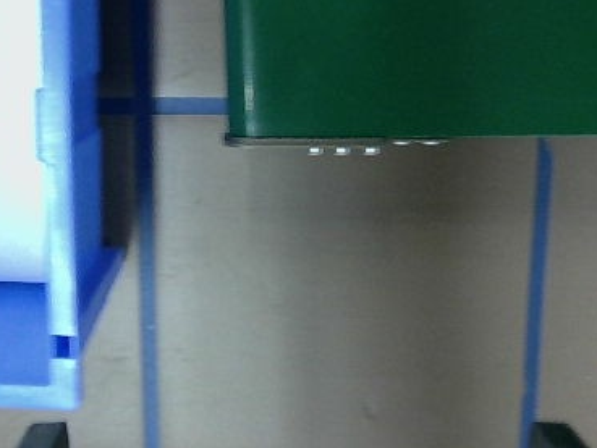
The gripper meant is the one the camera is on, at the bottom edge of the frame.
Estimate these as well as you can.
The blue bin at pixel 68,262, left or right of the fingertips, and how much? It comes to 9.1 centimetres left.
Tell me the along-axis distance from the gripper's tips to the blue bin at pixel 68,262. The blue bin at pixel 68,262: 17.0 centimetres.
